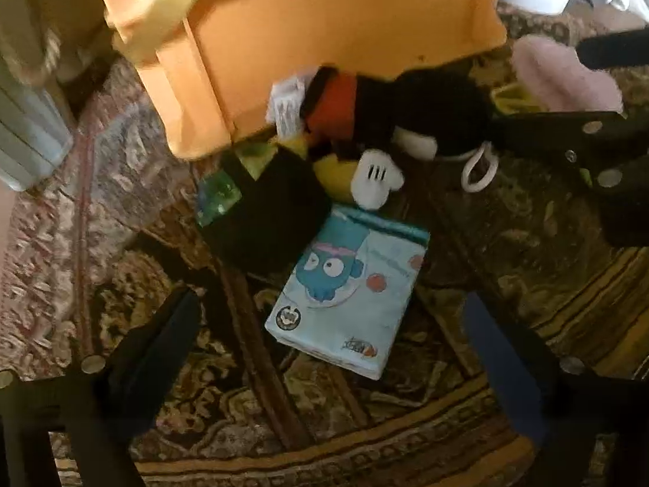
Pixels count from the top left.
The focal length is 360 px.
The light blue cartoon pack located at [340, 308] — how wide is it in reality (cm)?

5.0 centimetres

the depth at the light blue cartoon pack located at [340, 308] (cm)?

14.2 centimetres

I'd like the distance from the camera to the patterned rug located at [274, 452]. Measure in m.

0.129 metres

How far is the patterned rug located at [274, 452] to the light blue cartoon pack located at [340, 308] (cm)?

7.6 centimetres

